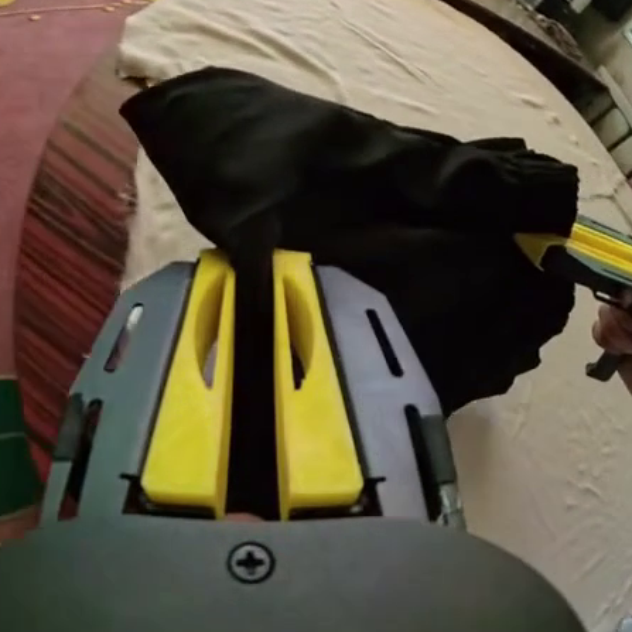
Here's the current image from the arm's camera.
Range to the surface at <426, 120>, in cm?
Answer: Around 59.6 centimeters.
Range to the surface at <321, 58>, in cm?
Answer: Around 53.3 centimeters.
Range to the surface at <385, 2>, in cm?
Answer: Around 70.1 centimeters.
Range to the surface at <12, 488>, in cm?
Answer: Around 31.1 centimeters.
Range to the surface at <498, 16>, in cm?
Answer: Around 93.5 centimeters.
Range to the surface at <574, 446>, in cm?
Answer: Around 54.5 centimeters.
